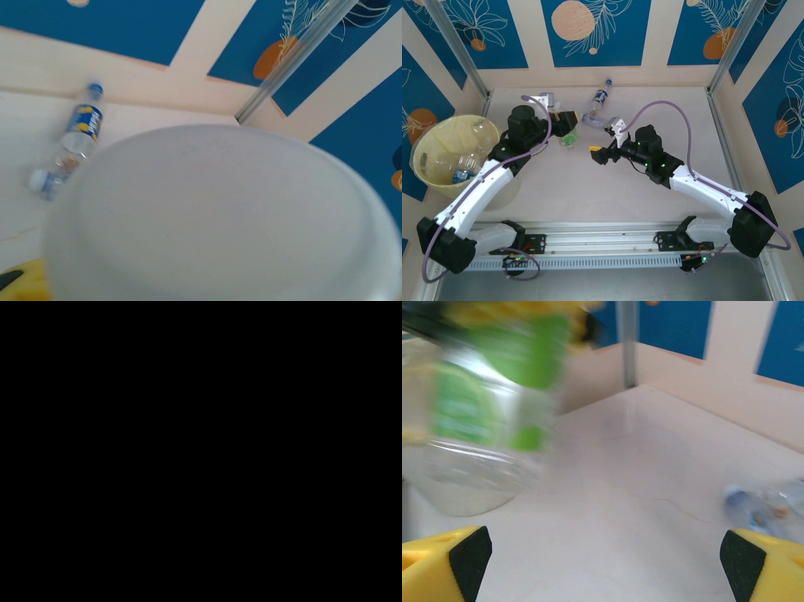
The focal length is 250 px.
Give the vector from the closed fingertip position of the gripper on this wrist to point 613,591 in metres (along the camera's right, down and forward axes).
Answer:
(0.013, 0.152, 0.231)

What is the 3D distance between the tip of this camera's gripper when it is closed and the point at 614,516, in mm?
334

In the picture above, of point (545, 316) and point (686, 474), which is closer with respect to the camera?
point (545, 316)

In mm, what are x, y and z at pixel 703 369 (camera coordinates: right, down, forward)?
(252, -205, 609)

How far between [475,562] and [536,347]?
0.303 feet

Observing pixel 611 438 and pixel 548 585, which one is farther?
pixel 611 438

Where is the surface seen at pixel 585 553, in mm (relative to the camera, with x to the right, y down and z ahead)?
(-25, 154, 370)

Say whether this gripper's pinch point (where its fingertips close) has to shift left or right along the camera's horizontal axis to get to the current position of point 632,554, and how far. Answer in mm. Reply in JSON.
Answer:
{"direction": "right", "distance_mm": 44}

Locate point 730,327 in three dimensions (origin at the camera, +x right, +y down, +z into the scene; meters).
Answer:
(0.269, -0.261, 0.511)

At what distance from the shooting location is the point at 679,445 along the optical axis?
1.814 ft

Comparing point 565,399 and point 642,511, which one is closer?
point 642,511

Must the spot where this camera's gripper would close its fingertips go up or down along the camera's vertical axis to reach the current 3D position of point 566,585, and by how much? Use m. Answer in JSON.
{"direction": "down", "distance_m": 0.150}

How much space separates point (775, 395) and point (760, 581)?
0.545 meters

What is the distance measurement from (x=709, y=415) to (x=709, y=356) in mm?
143

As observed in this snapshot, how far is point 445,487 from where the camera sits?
418mm

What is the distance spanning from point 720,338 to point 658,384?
0.245 meters

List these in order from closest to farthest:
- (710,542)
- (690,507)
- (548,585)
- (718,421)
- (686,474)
(548,585) → (710,542) → (690,507) → (686,474) → (718,421)

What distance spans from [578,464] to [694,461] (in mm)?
241

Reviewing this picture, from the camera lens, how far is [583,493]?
465 millimetres

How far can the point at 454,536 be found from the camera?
8.3cm

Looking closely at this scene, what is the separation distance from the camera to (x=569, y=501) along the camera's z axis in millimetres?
454

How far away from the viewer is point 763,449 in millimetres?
514

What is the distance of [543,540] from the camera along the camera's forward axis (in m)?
0.395

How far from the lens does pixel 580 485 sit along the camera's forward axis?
485mm

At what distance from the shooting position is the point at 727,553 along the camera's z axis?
0.088 m

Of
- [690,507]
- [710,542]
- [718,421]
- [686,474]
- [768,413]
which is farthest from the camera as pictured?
[718,421]

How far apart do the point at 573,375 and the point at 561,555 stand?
0.532m
